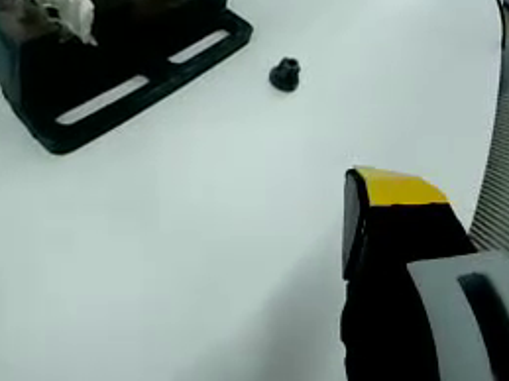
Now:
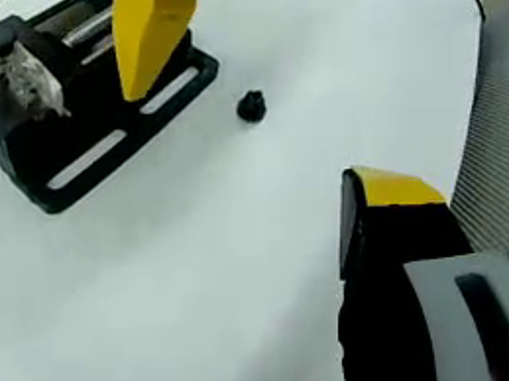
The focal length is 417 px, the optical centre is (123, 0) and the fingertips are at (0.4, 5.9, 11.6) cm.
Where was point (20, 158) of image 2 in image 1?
[33, 81]
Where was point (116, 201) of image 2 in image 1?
[132, 148]
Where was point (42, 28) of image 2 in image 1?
out of view
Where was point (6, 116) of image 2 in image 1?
[28, 26]
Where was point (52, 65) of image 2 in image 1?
out of view
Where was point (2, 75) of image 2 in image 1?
out of view
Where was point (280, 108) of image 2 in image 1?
[314, 82]
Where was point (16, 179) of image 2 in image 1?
[21, 110]
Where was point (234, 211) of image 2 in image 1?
[261, 177]
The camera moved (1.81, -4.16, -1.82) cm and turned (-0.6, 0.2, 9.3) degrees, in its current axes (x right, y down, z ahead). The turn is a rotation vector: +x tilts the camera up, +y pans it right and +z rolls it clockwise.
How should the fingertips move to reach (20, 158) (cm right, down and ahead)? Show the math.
Match in image 1: (33, 81)
Lens distortion: too large to triangulate
Depth by eye ~ 19.9 cm
Right of the camera ~ -5.3 cm
Down from the camera ~ 8.1 cm
Offset = (right, down, depth) - fingertips = (-5.3, 8.1, 19.9) - (0.4, 5.9, 11.6) = (-5.7, 2.2, 8.3) cm
Would closing now pinch that exact spot? no
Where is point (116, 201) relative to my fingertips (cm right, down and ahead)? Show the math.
Match in image 1: (132, 148)
Lens distortion: too large to triangulate
Depth by eye ~ 20.2 cm
Right of the camera ~ -0.3 cm
Down from the camera ~ 10.6 cm
Offset = (right, down, depth) - fingertips = (-0.3, 10.6, 20.2) - (0.4, 5.9, 11.6) = (-0.7, 4.7, 8.6) cm
Would closing now pinch that exact spot? no
